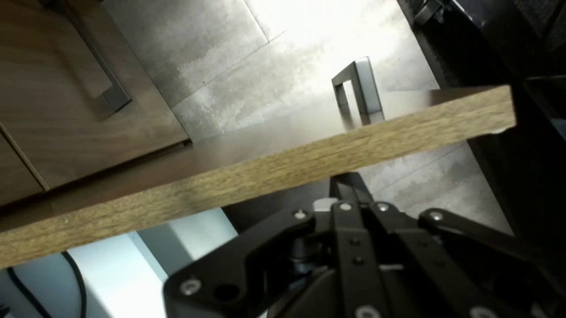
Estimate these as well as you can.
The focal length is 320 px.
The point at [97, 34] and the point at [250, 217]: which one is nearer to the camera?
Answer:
point at [97, 34]
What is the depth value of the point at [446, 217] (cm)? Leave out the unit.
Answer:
11.8
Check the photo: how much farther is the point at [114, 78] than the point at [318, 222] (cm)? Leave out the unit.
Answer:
39.6
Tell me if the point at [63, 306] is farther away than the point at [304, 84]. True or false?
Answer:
False.
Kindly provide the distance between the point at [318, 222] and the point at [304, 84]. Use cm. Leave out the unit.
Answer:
69.5
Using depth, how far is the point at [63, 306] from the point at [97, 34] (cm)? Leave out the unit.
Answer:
47.5
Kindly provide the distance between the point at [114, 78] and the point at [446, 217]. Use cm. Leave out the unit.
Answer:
54.5
